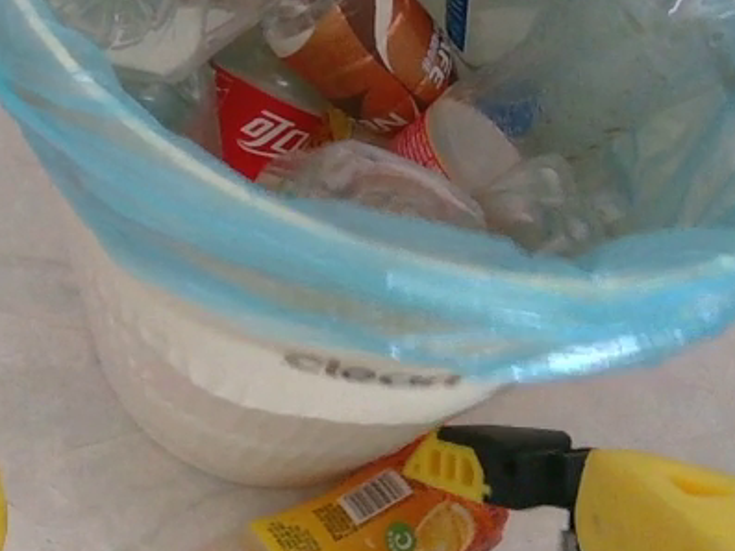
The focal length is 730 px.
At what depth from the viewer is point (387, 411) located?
235 millimetres

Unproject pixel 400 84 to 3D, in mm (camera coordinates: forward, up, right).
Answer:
(304, 81, 14)

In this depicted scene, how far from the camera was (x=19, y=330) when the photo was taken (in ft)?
1.321

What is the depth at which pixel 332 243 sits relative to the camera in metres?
0.136

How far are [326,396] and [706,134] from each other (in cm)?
16.7

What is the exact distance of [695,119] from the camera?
0.275 metres

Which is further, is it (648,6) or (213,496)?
(213,496)

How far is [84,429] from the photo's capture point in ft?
1.281

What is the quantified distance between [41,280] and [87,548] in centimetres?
15.5

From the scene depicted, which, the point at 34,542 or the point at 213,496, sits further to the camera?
the point at 213,496

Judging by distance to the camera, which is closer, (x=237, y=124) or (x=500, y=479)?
(x=500, y=479)

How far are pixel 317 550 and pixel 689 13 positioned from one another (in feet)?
0.883

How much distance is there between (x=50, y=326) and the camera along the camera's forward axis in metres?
0.409

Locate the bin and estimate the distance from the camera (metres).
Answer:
(445, 306), 0.139 metres

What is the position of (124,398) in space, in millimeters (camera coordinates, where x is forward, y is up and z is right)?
(361, -62, -122)

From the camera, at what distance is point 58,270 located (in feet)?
1.396

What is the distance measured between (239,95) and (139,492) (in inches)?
8.55

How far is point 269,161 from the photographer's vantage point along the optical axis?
33.3 centimetres
